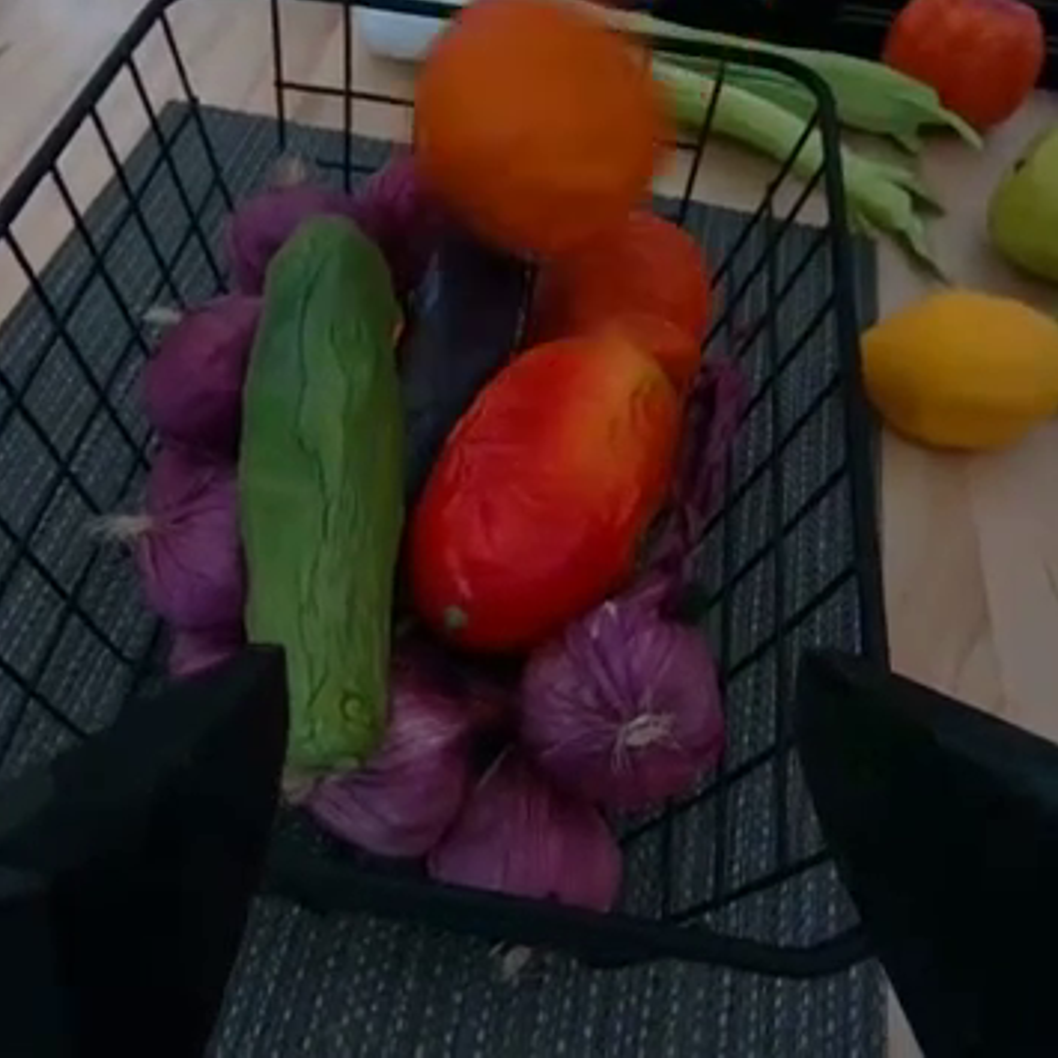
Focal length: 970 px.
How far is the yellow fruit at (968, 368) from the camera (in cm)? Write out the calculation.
True size ≈ 5.8 cm
Edge pixels: (968, 293), (968, 448)
Size in pixels = 448 - 293 = 155 px
Depth = focal length × true size / size in pixels = 970 × 5.8 / 155 = 36.3 cm
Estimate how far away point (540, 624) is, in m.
0.234
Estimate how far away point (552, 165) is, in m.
0.278
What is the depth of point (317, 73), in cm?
50.3
